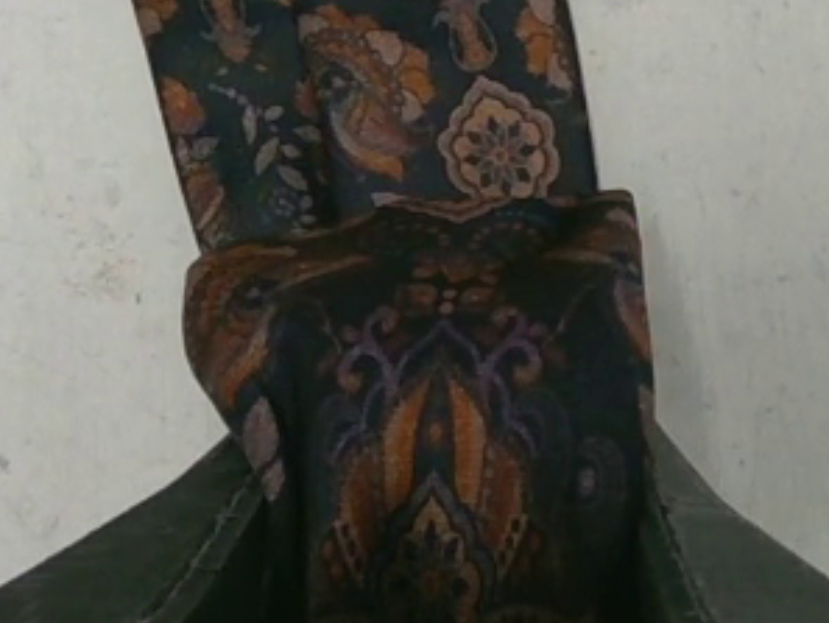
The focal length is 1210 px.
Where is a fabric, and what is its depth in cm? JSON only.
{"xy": [414, 280], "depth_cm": 11.6}
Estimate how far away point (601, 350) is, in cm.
11.0
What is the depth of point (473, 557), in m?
0.10
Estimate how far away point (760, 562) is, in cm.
9.3
